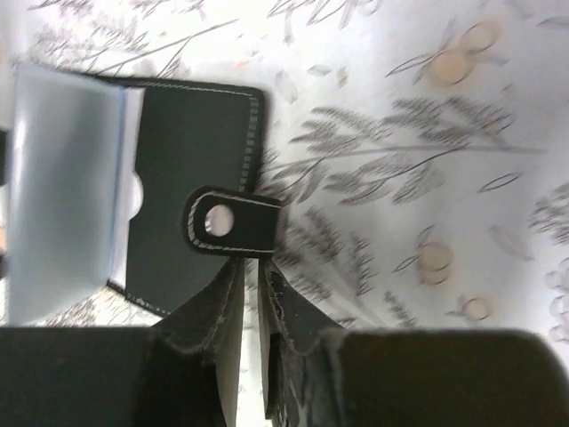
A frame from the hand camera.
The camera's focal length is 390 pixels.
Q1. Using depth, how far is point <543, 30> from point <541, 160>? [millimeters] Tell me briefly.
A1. That's roughly 36 mm.

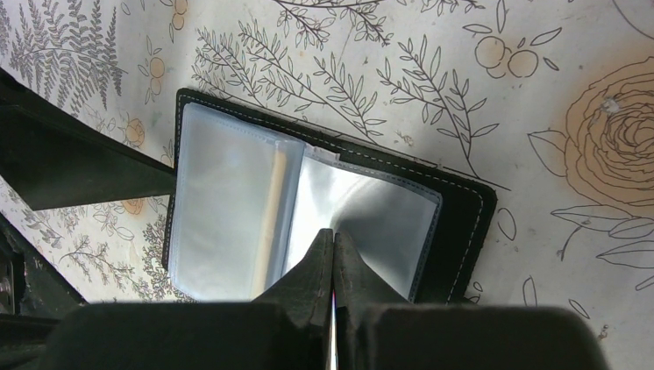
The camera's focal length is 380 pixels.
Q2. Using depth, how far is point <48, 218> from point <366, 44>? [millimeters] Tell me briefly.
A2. That's roughly 310 mm.

